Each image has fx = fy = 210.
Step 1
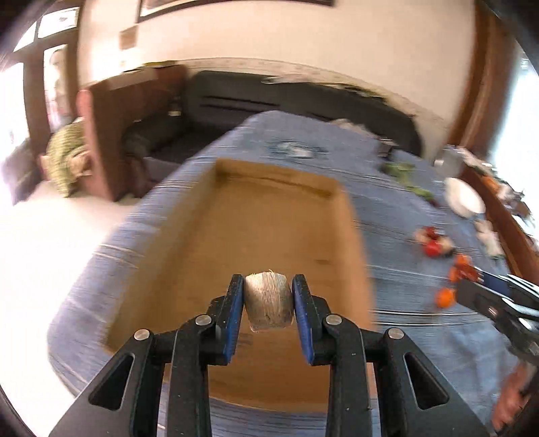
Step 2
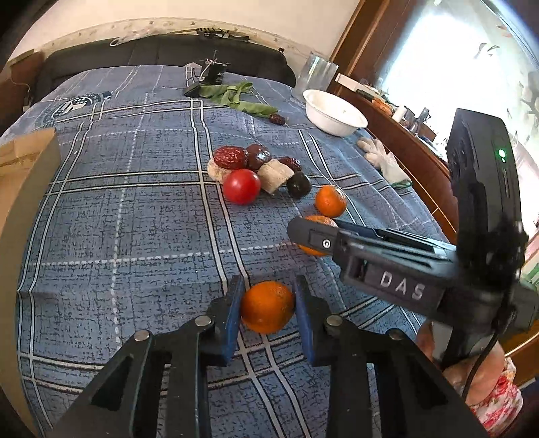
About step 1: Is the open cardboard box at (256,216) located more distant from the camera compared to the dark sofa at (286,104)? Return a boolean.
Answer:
False
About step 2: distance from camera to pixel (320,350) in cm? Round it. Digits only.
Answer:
6
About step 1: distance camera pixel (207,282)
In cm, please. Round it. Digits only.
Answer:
19
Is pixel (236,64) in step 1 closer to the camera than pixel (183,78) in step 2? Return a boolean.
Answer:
False
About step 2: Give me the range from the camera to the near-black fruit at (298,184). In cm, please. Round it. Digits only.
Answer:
19
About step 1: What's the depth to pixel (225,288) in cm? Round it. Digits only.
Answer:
19
